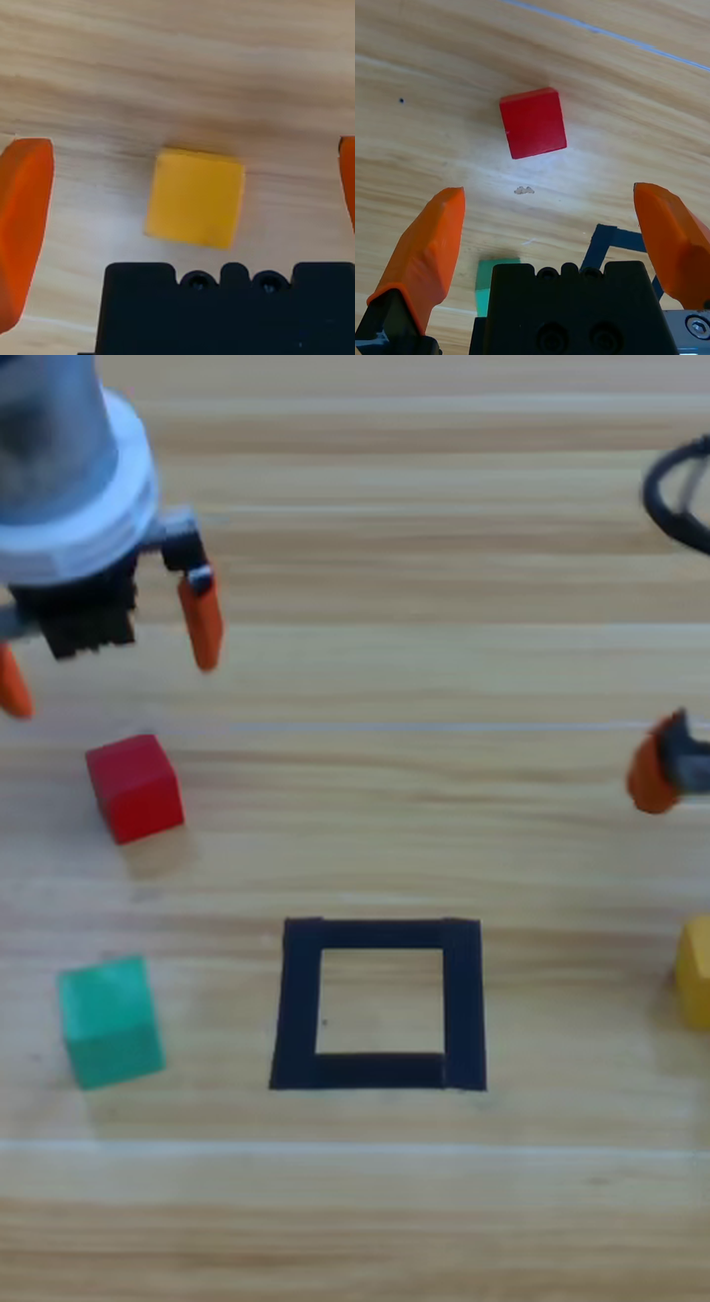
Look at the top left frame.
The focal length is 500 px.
width (the yellow cube seen at (198, 196)) (m): 0.05
